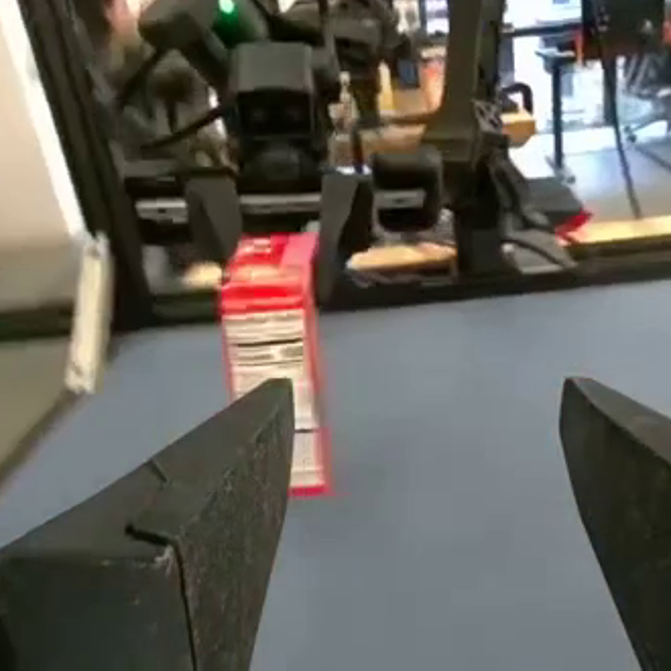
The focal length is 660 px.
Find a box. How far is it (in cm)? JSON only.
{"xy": [265, 297], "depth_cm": 29.3}
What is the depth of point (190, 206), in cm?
36.0
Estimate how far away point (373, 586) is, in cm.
33.9
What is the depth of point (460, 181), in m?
0.597
